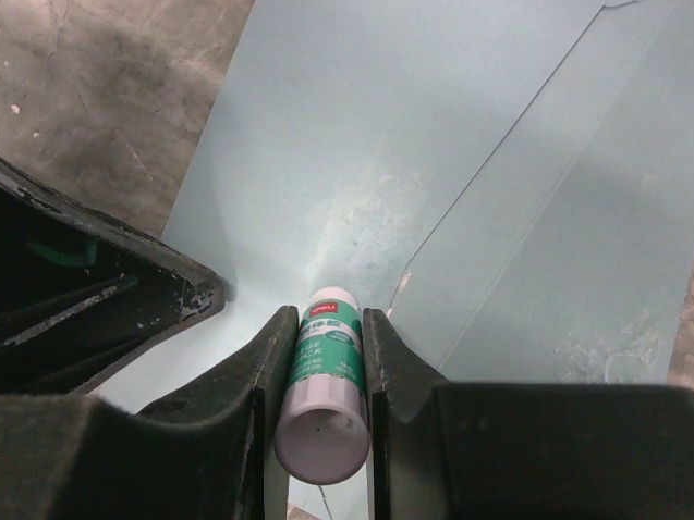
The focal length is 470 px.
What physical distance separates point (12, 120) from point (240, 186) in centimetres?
8.8

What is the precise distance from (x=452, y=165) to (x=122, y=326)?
11.2 centimetres

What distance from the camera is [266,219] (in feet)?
0.54

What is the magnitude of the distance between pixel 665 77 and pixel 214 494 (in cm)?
16.0

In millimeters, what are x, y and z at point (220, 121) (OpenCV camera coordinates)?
(-43, -47, 159)

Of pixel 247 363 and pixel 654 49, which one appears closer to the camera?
pixel 247 363

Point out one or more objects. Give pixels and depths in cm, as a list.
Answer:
- envelope (405, 119): 15.0 cm
- green-and-white glue stick (327, 347): 11.6 cm

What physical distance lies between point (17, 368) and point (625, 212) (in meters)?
0.18

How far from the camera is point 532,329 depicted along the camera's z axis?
16.0cm

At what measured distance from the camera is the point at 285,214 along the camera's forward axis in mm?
163

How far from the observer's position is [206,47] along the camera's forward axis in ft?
0.51

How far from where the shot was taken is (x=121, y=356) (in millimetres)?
138

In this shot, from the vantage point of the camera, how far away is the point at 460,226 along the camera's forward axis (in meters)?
0.15

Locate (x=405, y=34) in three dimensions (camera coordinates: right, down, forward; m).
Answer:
(0.018, -0.070, 0.144)

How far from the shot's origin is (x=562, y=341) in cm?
16.0

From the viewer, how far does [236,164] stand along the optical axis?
0.531 feet

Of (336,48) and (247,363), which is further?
(336,48)

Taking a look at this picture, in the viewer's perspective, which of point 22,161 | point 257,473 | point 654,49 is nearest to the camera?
point 257,473
